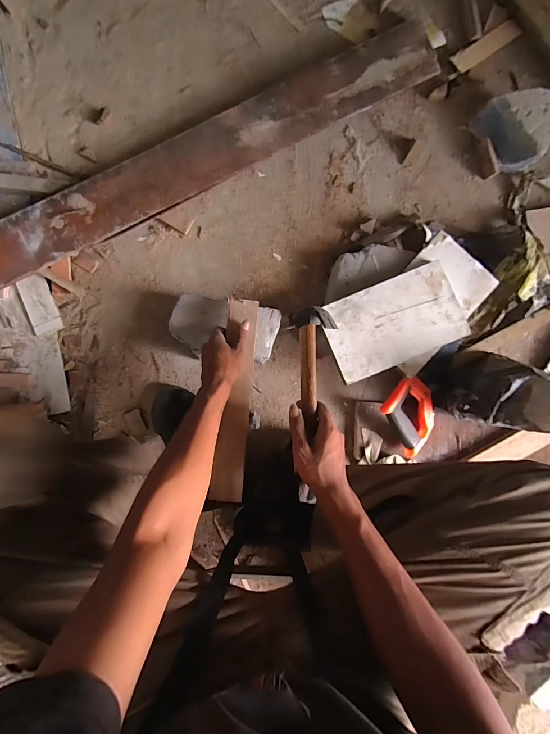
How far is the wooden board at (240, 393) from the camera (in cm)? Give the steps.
Endpoints: (246, 300), (224, 503)
True size ~ 34.6 cm
Apparent size = sqrt((246 - 224)**2 + (503 - 300)**2) = 204 px
Focal length ~ 330 px
Distance = focal length * true size / apparent size = 330 * 34.6 / 204 = 56.0 cm
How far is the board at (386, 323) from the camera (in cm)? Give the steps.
Endpoints: (332, 354), (458, 301)
True size ~ 24.9 cm
Apparent size = sqrt((458 - 332)**2 + (354 - 301)**2) = 137 px
Distance = focal length * true size / apparent size = 330 * 24.9 / 137 = 60.0 cm
